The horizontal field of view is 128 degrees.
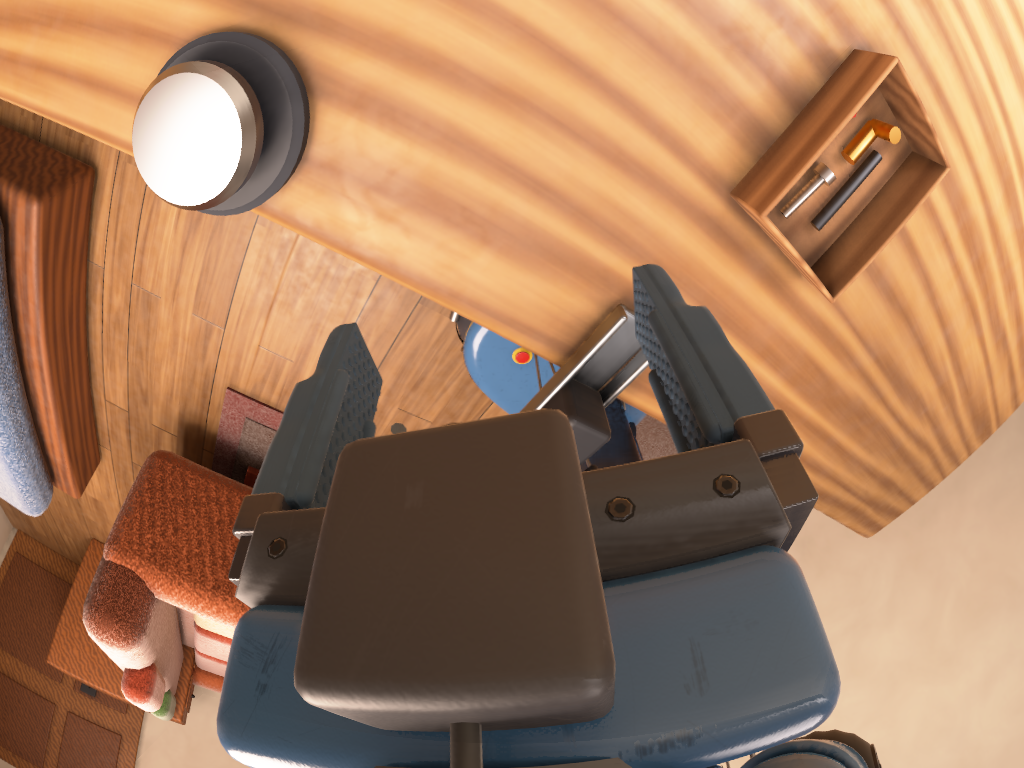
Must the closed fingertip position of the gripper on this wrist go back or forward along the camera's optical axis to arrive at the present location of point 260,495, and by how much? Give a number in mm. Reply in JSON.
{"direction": "back", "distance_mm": 62}

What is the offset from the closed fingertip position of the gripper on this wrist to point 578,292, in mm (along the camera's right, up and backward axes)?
(62, 59, -232)

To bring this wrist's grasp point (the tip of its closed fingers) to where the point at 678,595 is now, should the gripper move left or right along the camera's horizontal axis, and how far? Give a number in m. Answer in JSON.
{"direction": "right", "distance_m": 0.027}

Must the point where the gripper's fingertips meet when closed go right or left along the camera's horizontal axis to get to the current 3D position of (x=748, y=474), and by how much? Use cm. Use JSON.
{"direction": "right", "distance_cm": 4.3}

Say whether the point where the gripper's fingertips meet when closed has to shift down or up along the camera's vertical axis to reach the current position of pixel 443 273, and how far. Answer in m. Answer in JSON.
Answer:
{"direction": "up", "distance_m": 0.072}

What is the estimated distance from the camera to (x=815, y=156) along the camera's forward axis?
25.4cm

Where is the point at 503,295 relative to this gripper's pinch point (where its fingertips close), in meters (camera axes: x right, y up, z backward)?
(-0.003, 0.056, -0.230)

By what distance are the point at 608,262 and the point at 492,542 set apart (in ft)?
1.17

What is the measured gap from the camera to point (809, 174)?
309 millimetres

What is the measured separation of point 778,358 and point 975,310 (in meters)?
0.38

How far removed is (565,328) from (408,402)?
46.13 inches

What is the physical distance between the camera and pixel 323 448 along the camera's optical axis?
10.9 cm

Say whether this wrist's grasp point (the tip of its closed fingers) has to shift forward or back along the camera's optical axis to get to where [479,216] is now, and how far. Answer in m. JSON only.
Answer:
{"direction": "forward", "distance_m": 0.182}

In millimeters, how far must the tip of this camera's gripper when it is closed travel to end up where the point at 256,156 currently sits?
232

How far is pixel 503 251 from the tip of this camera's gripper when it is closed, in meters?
0.22

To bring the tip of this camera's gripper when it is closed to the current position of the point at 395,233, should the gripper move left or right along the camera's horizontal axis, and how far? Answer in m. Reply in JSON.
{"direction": "left", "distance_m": 0.088}

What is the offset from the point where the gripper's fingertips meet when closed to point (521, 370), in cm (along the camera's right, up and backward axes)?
(2.8, 1.2, -94.1)

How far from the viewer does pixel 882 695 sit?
1181 millimetres

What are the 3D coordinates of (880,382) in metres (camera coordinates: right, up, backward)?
(0.505, 0.002, -0.486)

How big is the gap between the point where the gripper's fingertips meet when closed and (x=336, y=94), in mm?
248
